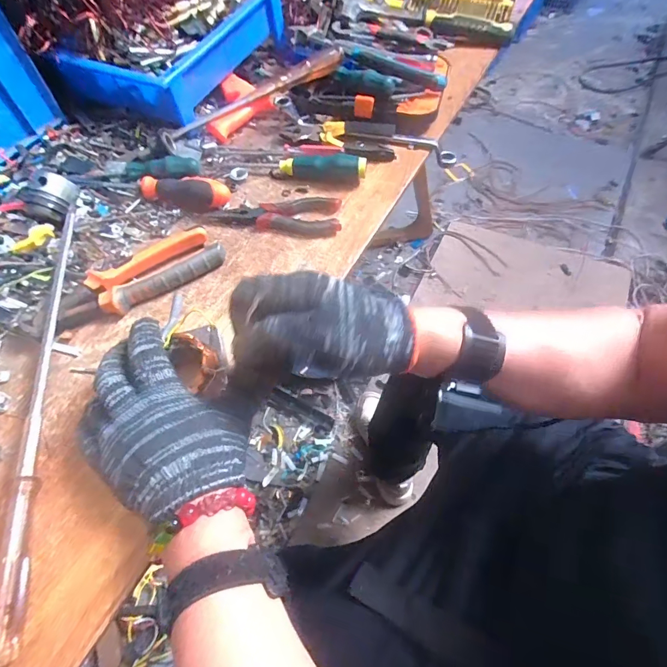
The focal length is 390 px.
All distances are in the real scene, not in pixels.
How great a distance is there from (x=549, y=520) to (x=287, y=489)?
744 millimetres

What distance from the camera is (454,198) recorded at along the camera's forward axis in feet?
5.398

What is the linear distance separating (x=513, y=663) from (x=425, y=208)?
4.550 ft

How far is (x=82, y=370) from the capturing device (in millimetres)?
364

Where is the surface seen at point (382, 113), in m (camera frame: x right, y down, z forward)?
(0.069, -0.308, 0.545)

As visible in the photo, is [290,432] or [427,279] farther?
[427,279]

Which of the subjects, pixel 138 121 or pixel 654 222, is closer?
pixel 138 121

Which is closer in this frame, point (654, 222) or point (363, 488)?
point (363, 488)

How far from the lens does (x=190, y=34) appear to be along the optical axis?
52.7 centimetres

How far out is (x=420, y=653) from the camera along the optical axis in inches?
13.60

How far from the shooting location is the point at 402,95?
22.26 inches

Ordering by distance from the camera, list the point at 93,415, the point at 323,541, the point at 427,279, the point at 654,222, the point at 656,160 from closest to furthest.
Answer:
the point at 93,415 → the point at 323,541 → the point at 427,279 → the point at 654,222 → the point at 656,160

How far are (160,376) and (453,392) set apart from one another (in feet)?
0.706

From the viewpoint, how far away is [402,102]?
56.4 cm

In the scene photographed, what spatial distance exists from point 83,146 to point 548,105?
261.3 centimetres

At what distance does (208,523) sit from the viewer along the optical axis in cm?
24.9

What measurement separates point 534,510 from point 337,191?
414 mm

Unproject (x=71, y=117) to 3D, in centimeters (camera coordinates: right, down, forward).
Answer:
(-36.8, -30.4, 54.7)

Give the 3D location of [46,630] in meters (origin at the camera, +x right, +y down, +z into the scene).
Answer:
(-0.193, 0.200, 0.262)

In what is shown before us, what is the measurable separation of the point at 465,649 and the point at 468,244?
1.287m

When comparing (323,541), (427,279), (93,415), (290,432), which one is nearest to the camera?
(93,415)

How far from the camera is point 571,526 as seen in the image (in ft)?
1.125

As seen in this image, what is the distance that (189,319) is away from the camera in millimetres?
390
